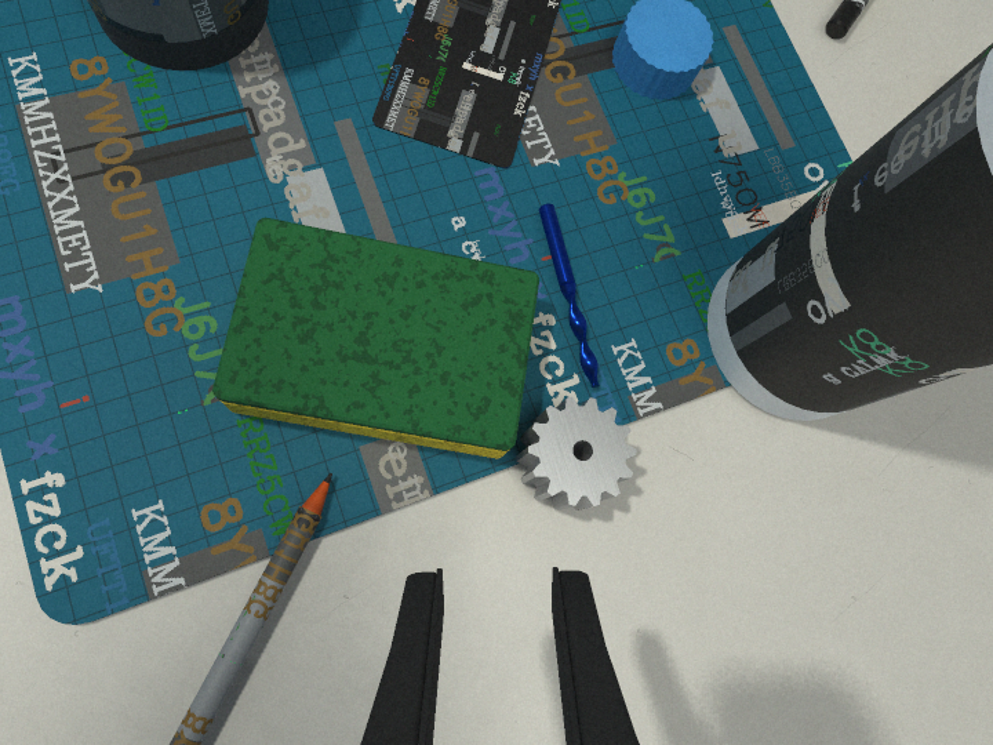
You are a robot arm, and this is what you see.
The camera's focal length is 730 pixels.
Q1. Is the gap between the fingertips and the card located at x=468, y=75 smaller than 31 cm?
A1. Yep.

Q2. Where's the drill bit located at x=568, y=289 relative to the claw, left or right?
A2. right

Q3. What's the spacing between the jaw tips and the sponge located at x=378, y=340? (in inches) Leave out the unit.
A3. 4.3

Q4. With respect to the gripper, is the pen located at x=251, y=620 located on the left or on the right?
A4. left

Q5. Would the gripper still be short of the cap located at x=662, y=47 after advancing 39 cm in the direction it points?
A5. Nope.

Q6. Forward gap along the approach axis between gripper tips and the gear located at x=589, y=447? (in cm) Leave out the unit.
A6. 9.5

